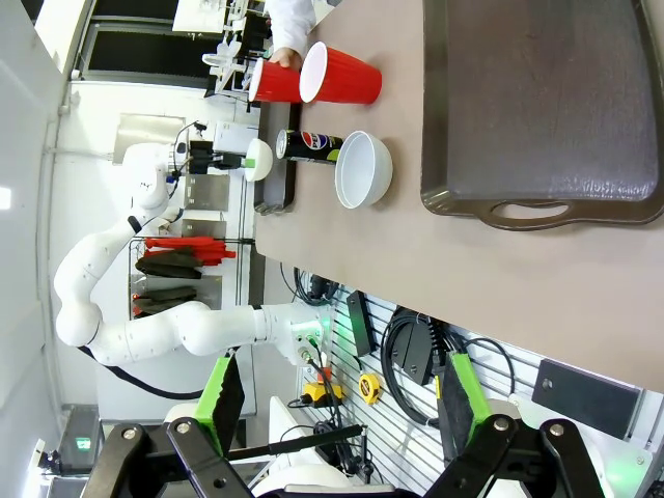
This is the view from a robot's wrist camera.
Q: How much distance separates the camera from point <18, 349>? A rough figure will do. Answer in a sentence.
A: Point <18, 349> sits about 8 feet away.
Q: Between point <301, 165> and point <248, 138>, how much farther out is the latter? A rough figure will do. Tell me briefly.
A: Around 10 feet, I think.
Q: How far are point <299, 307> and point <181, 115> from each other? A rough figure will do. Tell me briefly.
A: About 11 feet apart.
